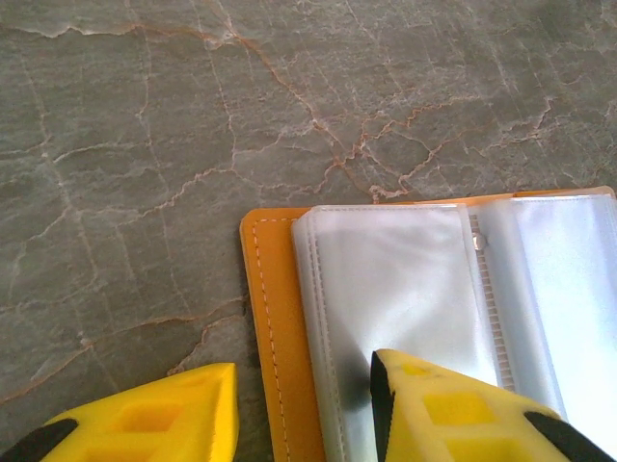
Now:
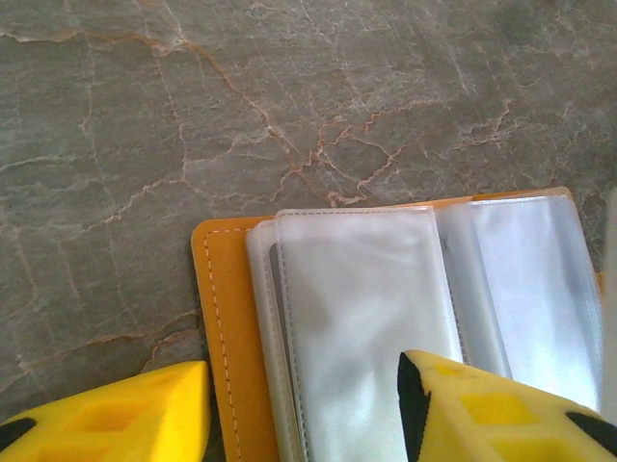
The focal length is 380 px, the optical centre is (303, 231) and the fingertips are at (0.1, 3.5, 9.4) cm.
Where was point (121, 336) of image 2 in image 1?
[173, 318]
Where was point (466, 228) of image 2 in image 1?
[508, 225]
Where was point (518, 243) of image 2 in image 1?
[561, 241]
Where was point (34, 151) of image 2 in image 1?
[95, 138]
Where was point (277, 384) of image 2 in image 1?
[318, 373]
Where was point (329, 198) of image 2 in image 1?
[371, 192]
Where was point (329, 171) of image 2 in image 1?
[371, 165]
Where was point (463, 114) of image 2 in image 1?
[503, 110]
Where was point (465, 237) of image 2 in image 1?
[507, 233]
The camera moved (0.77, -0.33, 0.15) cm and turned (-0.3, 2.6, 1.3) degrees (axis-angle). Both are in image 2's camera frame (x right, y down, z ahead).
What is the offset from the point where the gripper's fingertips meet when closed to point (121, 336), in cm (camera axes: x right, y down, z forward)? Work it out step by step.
In image 1: (173, 318)
Lens distortion: small
With the camera's turn undone = (173, 318) rotated by (0.3, -2.6, -1.3) degrees = (156, 321)
Disparity in x = 156 - 121 = 35 px
Pixels from centre = 156 - 303 = -147 px
Depth = (focal length * move right - pixels from centre * move ahead) / disparity = (380 * 0.77 - (-147) * 0.15) / 35 = (292.6 - (-22.05)) / 35 = 314.65 / 35 = 9.0 cm
Right of the camera = (x - centre x) * depth / focal length = (121 - 303) * 9.0 / 380 = -4.3 cm
Down from the camera = (y - centre y) * depth / focal length = (336 - 231) * 9.0 / 380 = 2.5 cm
Offset = (right, down, depth) - fingertips = (-4.3, 2.5, 9.0) - (0.1, 3.5, 9.4) = (-4.4, -1.0, -0.4) cm
If I closed now, would that point be between the fingertips? maybe
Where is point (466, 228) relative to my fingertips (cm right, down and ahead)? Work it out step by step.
In image 1: (508, 225)
Lens distortion: small
With the camera's turn undone = (508, 225) rotated by (0.3, -2.6, -1.3) degrees = (486, 219)
Disparity in x = 486 - 466 = 20 px
Pixels from centre = 486 - 303 = 183 px
Depth = (focal length * move right - pixels from centre * move ahead) / disparity = (380 * 0.77 - 183 * 0.15) / 20 = (292.6 - 27.45) / 20 = 265.15 / 20 = 13.3 cm
Right of the camera = (x - centre x) * depth / focal length = (466 - 303) * 13.3 / 380 = 5.7 cm
Down from the camera = (y - centre y) * depth / focal length = (228 - 231) * 13.3 / 380 = -0.1 cm
Offset = (right, down, depth) - fingertips = (5.7, -0.1, 13.3) - (0.1, 3.5, 9.4) = (5.6, -3.6, 3.9) cm
If I closed now, would that point be between the fingertips? no
